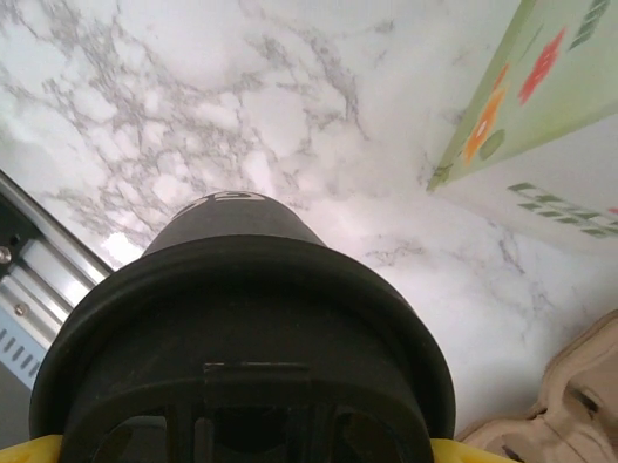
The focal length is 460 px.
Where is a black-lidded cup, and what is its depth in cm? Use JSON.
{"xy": [246, 393], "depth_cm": 6.6}
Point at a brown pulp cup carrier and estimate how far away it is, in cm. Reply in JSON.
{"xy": [566, 434], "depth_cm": 29.1}
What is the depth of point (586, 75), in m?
0.14
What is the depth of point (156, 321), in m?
0.08
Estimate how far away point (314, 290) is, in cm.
8.1
